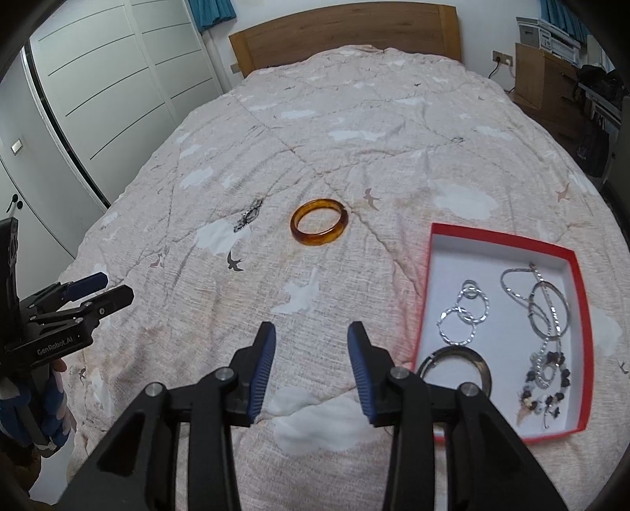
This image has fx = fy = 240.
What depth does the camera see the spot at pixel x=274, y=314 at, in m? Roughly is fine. 0.25 m
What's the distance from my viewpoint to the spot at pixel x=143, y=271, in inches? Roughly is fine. 13 in
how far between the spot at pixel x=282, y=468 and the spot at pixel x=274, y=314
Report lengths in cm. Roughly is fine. 16 cm
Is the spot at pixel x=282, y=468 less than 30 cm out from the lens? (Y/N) Y
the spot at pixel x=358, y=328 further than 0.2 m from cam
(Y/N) N
